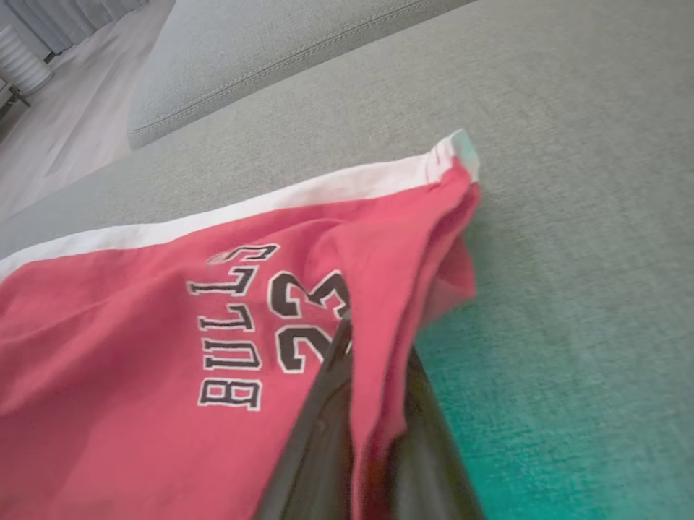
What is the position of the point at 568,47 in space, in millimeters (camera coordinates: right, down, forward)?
(121, -116, 193)

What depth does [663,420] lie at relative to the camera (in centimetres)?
8.7

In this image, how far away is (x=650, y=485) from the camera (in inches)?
3.18

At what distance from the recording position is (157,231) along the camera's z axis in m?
0.177

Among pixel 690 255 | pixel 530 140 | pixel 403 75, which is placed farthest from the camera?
pixel 403 75

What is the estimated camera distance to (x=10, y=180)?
1.701 m

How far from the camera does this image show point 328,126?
0.221 metres

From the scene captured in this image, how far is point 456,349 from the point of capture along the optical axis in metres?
0.117

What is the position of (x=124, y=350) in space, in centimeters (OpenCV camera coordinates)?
(-7.7, 3.2, 12.4)

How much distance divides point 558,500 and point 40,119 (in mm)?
2862

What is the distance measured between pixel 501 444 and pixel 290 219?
10.9 centimetres

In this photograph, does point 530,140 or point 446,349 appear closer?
point 446,349

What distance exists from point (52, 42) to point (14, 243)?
4.027 metres

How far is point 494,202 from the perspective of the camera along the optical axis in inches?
5.71

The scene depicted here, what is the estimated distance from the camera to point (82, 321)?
133mm

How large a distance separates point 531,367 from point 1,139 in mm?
3099

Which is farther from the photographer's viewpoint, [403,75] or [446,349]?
[403,75]
